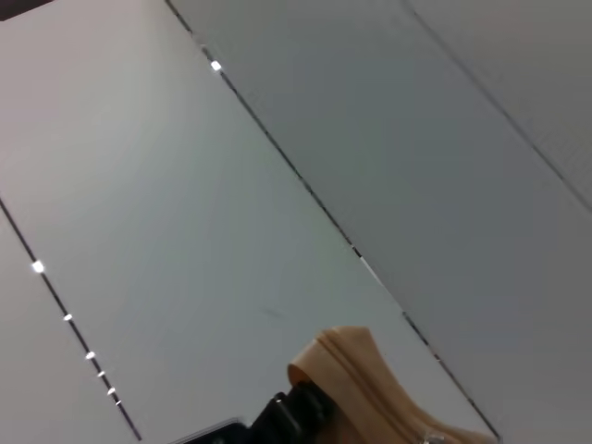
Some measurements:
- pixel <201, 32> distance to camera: 0.99 metres
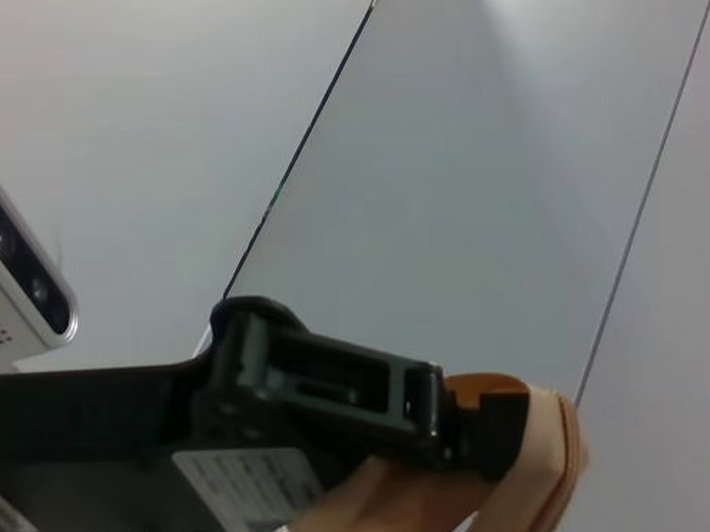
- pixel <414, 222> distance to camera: 0.79 metres
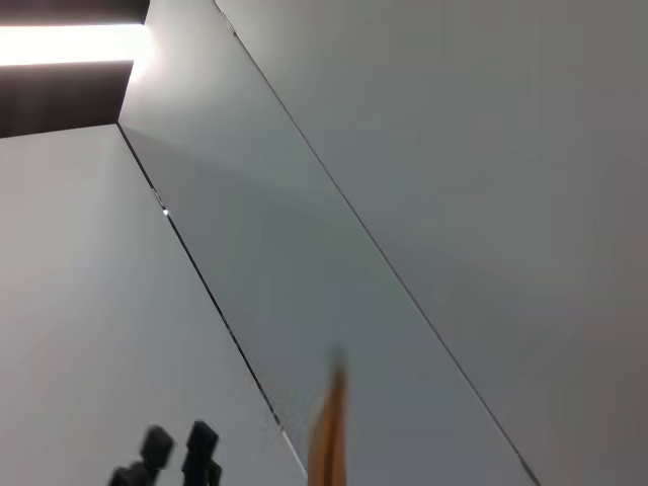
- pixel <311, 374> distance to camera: 0.91 metres
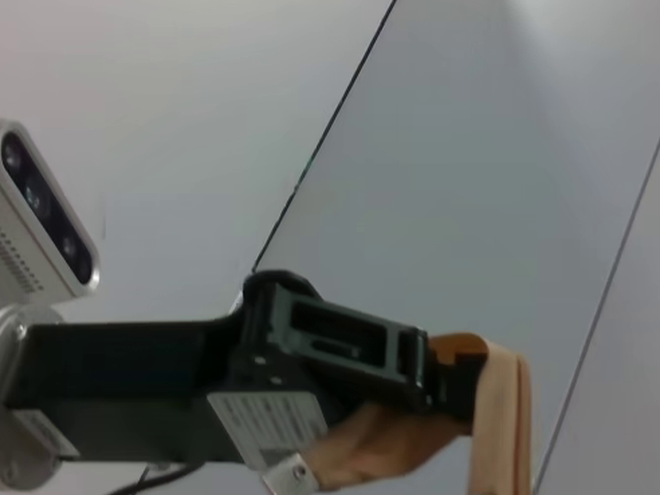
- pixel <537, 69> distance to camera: 0.81 metres
